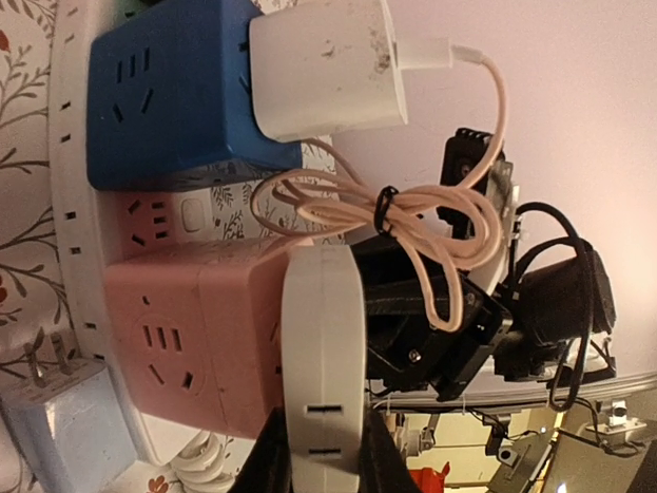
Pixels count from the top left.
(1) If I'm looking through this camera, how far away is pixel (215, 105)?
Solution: about 0.084 m
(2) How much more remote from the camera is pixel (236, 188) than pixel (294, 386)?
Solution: about 0.194 m
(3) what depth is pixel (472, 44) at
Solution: about 0.489 m
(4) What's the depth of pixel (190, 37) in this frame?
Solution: about 0.082 m
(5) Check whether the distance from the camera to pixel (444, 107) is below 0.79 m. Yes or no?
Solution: yes
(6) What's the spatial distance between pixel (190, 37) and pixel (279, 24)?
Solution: about 0.025 m
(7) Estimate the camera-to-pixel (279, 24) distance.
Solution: about 0.087 m
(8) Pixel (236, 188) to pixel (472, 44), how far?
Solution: about 0.473 m
